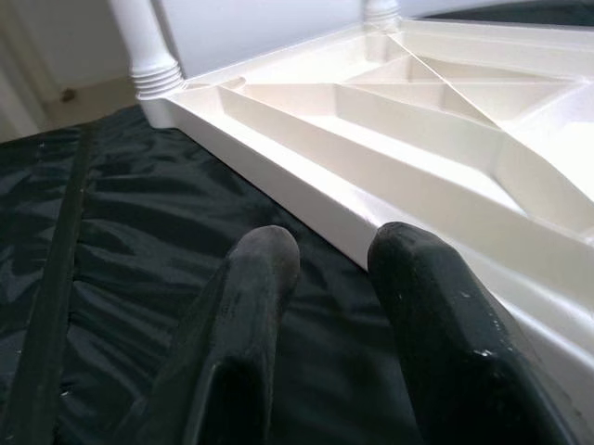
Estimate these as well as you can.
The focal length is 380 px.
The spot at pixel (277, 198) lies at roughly 8.7 inches from the camera.
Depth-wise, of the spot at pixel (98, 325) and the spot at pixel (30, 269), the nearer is the spot at pixel (98, 325).
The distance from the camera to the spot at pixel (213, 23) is 16.8 inches.
